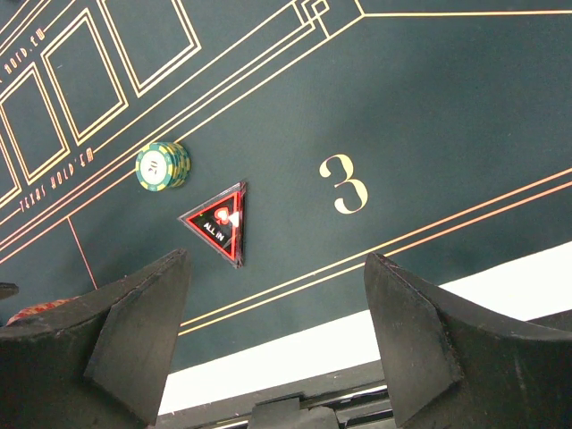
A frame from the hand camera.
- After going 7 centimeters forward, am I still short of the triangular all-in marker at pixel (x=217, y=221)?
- Yep
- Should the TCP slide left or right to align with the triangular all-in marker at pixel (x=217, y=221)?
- To center on the triangular all-in marker at pixel (x=217, y=221), the arm must translate left.
